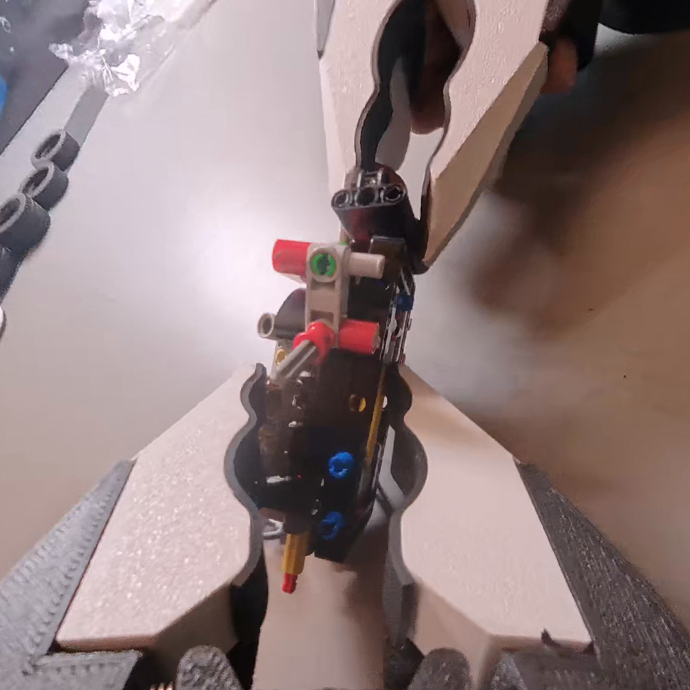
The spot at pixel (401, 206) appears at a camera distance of 14 cm.
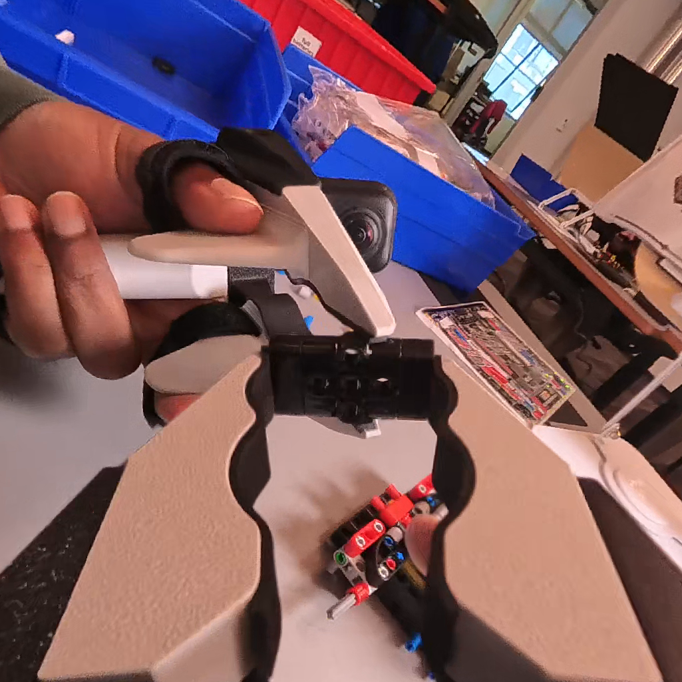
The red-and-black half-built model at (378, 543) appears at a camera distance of 23 cm.
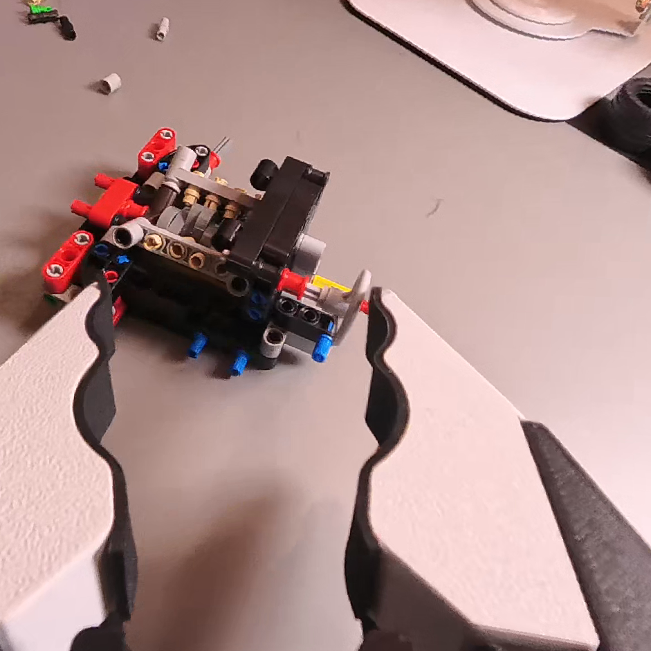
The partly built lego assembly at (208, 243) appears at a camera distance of 19 cm.
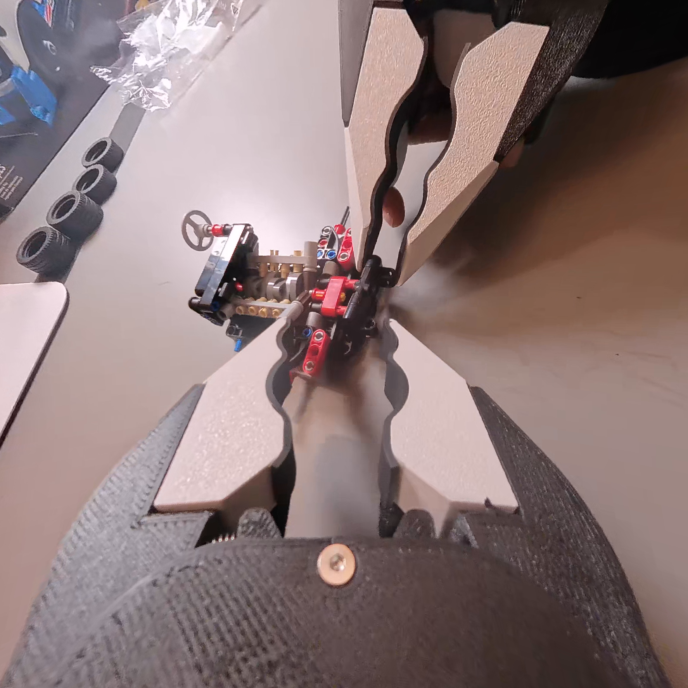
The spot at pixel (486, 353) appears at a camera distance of 16 cm.
